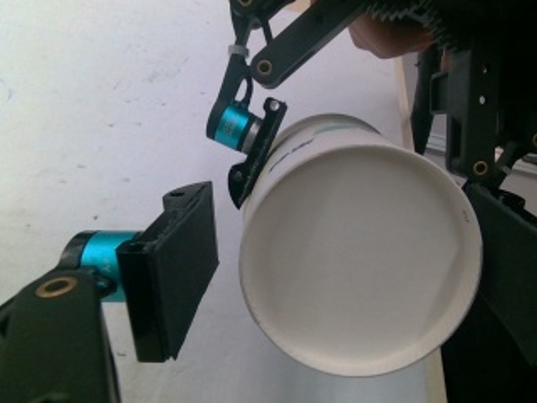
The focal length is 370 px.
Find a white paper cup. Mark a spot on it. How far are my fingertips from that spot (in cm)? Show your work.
Where the fingertips would meet: pixel (336, 225), depth ~ 11.4 cm
White paper cup: pixel (361, 244), depth ~ 7.9 cm
Forward = object depth - fingertip depth = 7.9 - 11.4 = -3.5 cm
Right of the fingertips ~ 0.2 cm
Down from the fingertips ~ 0.2 cm
Distance = sqrt(forward**2 + right**2 + down**2) = sqrt((-3.5)**2 + 0.2**2 + 0.2**2) = 3.5 cm
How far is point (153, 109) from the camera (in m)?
0.282
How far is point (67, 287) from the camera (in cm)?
6.7
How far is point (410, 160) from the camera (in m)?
0.074
